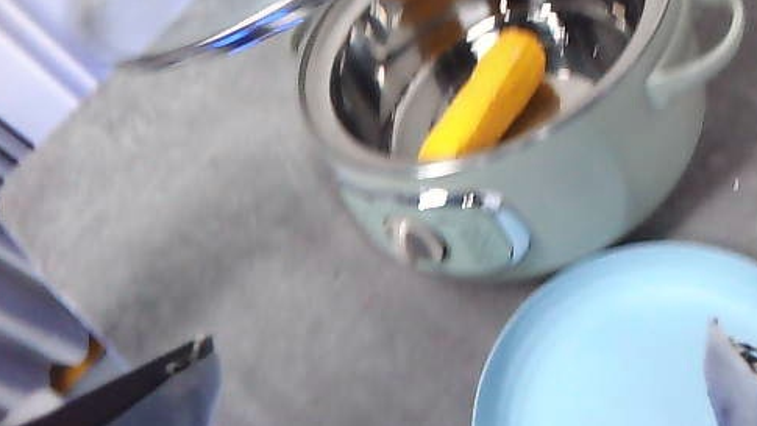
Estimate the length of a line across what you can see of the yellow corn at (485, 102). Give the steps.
Real size ≈ 4.1 cm
Edge pixels: (463, 87), (514, 122)
Apparent size = √((514 - 463)² + (122 - 87)²) = 62 px
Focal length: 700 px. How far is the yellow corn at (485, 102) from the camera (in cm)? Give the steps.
Depth = focal length · real size / apparent size = 700 · 4.1 / 62 = 46.3 cm
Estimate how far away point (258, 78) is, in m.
0.714
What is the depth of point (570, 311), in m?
0.428
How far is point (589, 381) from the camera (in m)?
0.407
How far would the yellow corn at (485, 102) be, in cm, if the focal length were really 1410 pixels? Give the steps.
Depth = focal length · real size / apparent size = 1410 · 4.1 / 62 = 93.2 cm
